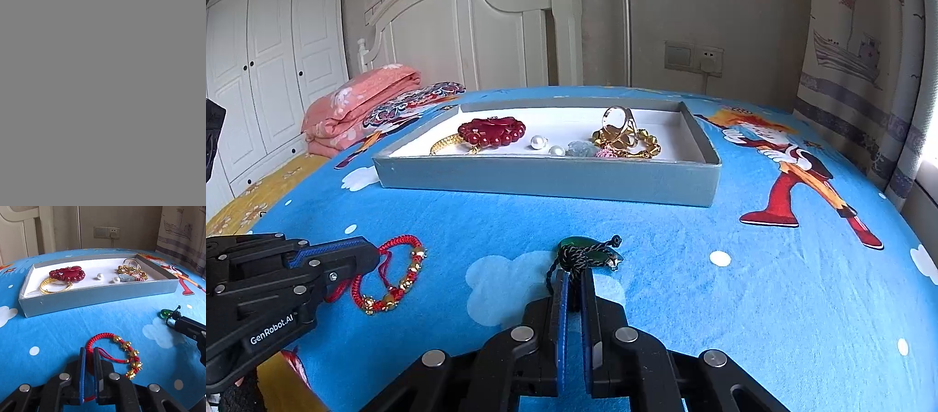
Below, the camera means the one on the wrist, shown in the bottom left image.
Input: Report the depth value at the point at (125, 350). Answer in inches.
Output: 5.4 in
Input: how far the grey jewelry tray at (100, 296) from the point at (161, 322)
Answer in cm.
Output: 9.9 cm
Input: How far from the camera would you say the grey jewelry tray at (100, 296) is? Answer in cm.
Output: 19.2 cm
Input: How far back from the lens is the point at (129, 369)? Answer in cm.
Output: 11.8 cm
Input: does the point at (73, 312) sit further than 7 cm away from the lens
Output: Yes
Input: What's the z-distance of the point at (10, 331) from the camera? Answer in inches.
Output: 5.7 in
